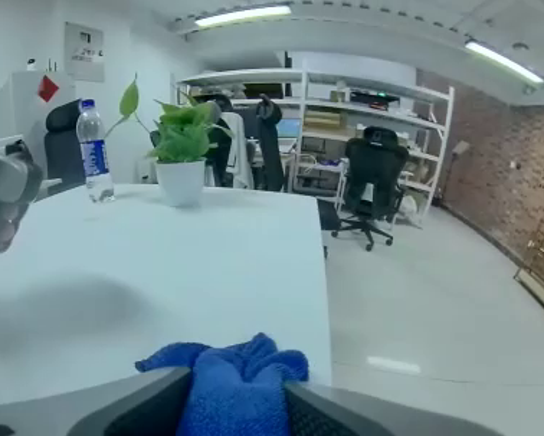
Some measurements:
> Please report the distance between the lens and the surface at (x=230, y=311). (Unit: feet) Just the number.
0.5
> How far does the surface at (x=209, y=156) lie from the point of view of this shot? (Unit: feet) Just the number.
5.4
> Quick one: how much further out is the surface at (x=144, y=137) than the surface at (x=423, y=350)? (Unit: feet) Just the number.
5.5
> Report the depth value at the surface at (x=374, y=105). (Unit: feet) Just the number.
9.3
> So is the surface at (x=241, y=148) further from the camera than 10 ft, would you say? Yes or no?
no
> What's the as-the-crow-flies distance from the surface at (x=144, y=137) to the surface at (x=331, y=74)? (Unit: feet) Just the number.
8.6
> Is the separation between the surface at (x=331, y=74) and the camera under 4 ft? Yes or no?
no
